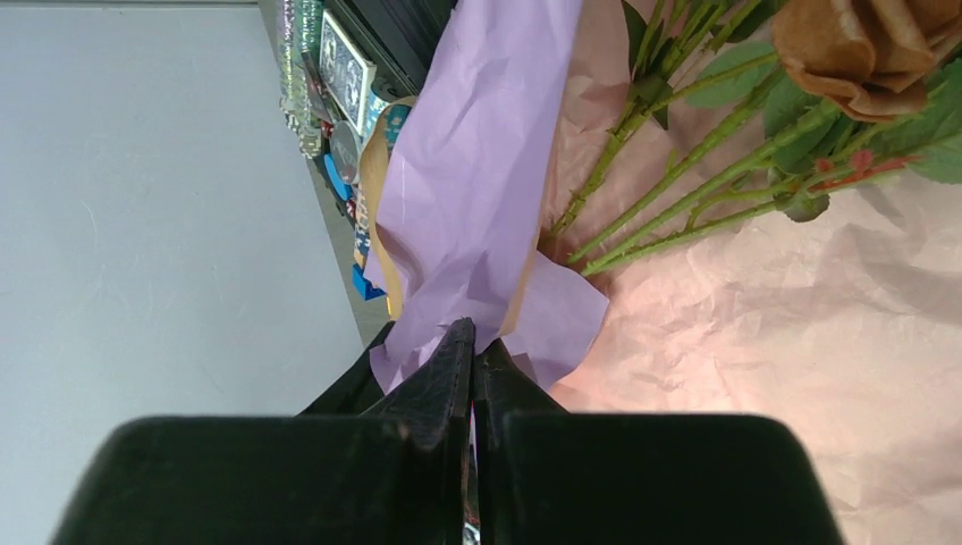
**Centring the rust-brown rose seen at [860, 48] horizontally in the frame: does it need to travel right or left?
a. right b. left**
b.

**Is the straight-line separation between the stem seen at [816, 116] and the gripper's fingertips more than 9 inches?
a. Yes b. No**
b.

